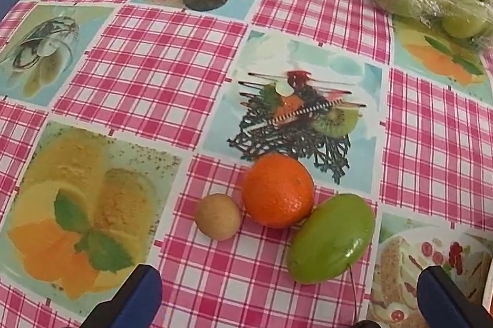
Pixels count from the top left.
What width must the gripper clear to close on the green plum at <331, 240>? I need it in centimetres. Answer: 3.4
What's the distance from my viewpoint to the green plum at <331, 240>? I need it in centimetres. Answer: 16.0
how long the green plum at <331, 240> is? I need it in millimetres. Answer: 56
